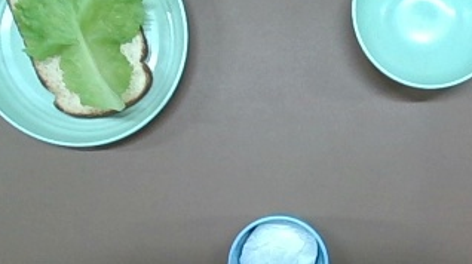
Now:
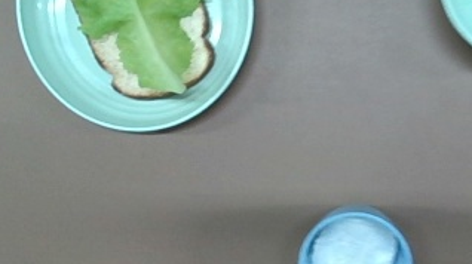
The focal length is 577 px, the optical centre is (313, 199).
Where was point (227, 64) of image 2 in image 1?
[164, 86]
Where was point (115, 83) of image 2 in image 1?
[57, 102]
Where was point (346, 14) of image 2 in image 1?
[272, 44]
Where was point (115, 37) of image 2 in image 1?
[58, 60]
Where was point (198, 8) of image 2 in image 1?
[137, 35]
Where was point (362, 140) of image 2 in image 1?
[287, 156]
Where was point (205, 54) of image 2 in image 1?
[143, 76]
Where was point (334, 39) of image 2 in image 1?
[262, 66]
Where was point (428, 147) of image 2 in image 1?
[346, 163]
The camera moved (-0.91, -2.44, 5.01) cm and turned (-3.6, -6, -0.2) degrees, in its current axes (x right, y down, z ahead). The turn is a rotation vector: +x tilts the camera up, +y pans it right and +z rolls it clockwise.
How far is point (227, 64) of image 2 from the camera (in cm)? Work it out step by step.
In image 1: (164, 86)
Lens distortion: small
Corrected for the turn = (164, 86) rotated by (3.6, 6, 0.2) degrees = (226, 50)
Disparity in y = 50 - 64 = -14 px
Pixels from centre = 50 - 199 = -149 px
Depth = (focal length * move down - pixels from centre * move ahead) / disparity = (577 * (-2.44) - (-149) * 5.01) / (-14) = (-1407.88 - (-746.49)) / (-14) = -661.39 / (-14) = 47.2 cm
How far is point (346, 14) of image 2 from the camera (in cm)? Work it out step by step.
In image 1: (272, 44)
Lens distortion: small
Corrected for the turn = (272, 44) rotated by (3.6, 6, 0.2) degrees = (333, 5)
Disparity in x = 333 - 346 = -13 px
Pixels from centre = 333 - 313 = 20 px
Depth = (focal length * move right - pixels from centre * move ahead) / disparity = (577 * (-0.91) - 20 * 5.01) / (-13) = (-525.07 - 100.2) / (-13) = -625.27 / (-13) = 48.1 cm
